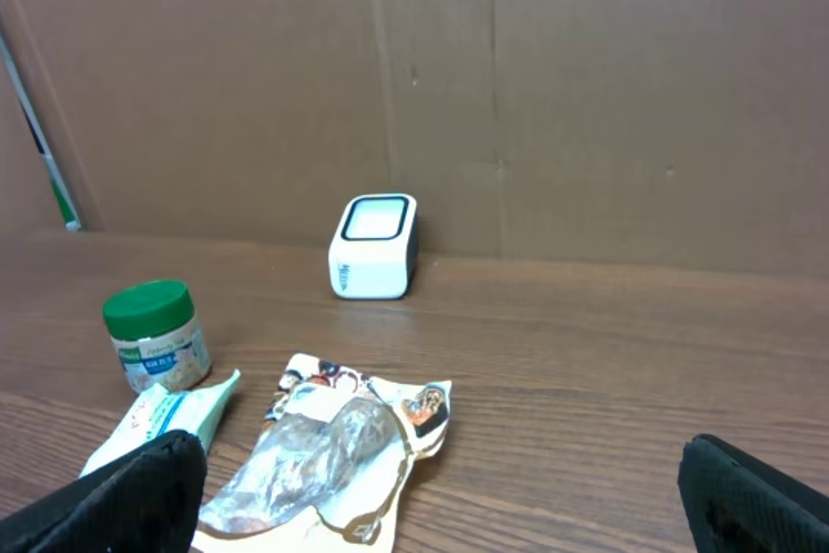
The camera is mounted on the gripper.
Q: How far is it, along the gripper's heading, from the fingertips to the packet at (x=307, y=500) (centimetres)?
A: 14.2 cm
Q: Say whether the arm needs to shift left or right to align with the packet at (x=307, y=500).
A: left
